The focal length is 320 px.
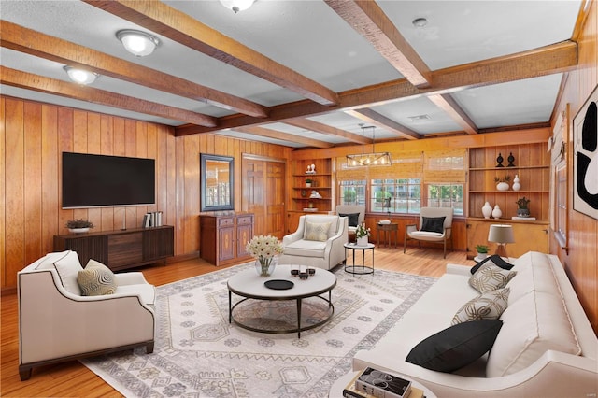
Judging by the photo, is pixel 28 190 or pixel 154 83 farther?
pixel 28 190

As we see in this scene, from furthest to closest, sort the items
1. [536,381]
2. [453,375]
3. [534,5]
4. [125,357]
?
[125,357] > [534,5] > [453,375] > [536,381]

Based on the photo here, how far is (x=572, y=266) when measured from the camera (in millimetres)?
2574

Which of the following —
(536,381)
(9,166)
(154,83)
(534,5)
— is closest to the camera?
(536,381)

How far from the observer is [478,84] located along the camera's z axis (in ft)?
10.5

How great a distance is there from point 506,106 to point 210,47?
14.9ft

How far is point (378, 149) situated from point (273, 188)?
2.94m

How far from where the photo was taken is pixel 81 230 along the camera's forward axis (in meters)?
4.74

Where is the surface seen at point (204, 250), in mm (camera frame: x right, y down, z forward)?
(-1902, 1040, 6441)

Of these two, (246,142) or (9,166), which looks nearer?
(9,166)

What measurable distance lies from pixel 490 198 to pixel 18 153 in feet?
27.0

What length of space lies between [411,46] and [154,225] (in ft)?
16.1

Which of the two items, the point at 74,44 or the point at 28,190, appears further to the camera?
the point at 28,190

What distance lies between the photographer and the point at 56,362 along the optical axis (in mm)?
2473

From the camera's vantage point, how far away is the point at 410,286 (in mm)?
4559

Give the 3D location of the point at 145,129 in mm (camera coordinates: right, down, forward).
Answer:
(-2748, -1244, 5742)

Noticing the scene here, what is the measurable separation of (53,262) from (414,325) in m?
2.80

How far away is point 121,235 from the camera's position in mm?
5066

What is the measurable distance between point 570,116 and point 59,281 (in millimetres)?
4460

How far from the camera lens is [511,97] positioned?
4.38 meters

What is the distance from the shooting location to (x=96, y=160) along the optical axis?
200 inches

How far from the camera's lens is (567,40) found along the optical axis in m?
2.68

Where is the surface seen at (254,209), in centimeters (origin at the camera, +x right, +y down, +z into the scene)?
(-112, 27, 809)
